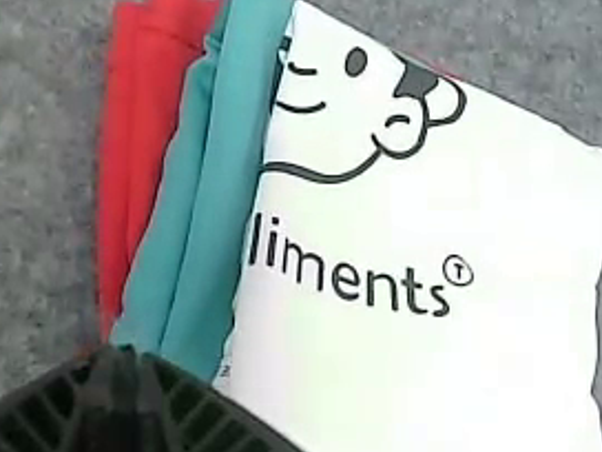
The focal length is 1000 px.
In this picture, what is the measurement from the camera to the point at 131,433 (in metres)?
0.121

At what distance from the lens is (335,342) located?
1.075ft

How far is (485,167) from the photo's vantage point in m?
0.384

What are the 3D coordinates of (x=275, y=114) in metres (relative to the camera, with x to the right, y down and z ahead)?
(-0.009, -0.038, 0.339)

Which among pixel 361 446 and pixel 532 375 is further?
pixel 532 375

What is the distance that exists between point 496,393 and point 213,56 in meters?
0.155

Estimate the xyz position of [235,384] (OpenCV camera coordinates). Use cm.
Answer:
(-2.0, 5.0, 31.2)

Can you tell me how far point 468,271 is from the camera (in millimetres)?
366

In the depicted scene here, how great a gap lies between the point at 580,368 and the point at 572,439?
0.027 meters

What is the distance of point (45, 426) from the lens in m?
0.115

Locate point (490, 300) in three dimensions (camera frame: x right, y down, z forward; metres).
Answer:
(0.067, 0.027, 0.368)

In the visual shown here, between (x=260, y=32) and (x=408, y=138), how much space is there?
0.067 meters

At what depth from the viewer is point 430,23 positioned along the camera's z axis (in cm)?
45.1

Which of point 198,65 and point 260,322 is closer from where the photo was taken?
point 260,322

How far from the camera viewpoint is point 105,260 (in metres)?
0.336

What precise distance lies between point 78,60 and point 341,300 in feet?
0.430

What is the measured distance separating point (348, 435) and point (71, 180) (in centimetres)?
12.9

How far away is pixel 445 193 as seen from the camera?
14.61 inches

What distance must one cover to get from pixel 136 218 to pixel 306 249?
59 mm

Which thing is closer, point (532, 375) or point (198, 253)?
point (198, 253)

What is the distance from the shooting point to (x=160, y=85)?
0.348m
